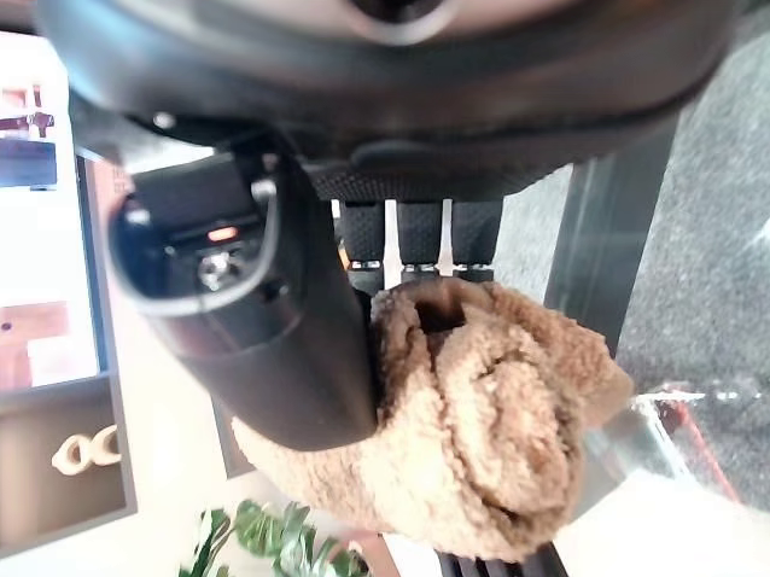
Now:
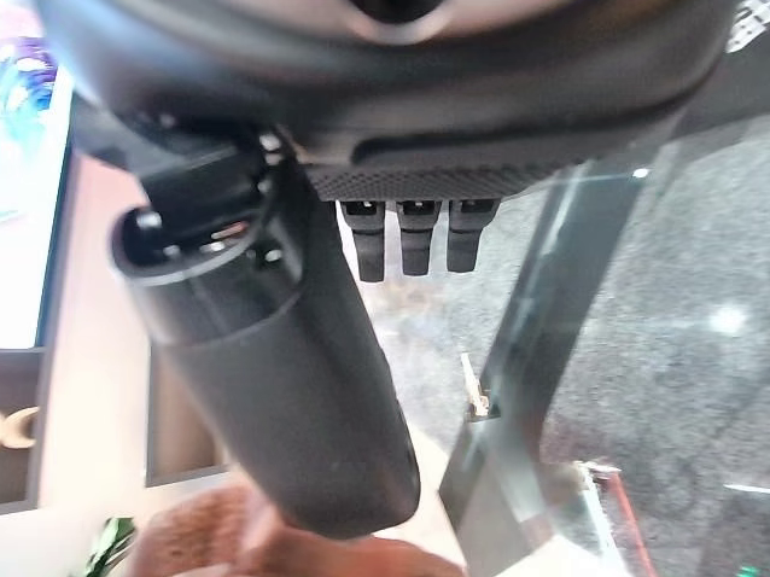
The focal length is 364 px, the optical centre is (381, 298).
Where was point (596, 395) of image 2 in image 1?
[657, 324]
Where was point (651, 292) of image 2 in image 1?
[705, 206]
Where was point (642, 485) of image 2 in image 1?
[721, 407]
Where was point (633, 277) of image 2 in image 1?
[679, 194]
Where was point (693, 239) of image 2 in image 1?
[745, 140]
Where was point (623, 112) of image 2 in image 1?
on the gripper
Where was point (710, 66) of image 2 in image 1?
on the gripper
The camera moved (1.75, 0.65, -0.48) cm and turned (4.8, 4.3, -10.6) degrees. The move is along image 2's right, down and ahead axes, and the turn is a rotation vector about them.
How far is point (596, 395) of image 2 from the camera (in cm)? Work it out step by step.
In image 1: (657, 324)
Lens distortion: small
Corrected for the turn = (657, 324) rotated by (-4.8, -4.3, 10.6) degrees = (608, 399)
Shift in x = 608 - 596 = 12 px
Pixels from centre = 608 - 381 = 227 px
Depth = (focal length × move right - pixels from centre × move ahead) / shift = (364 × 1.75 - 227 × (-0.48)) / 12 = (637 - (-108.96)) / 12 = 745.96 / 12 = 62.2 cm
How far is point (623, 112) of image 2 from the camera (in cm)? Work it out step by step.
In image 1: it moves with the camera, so can't triangulate
Estimated depth ≈ 4.8 cm
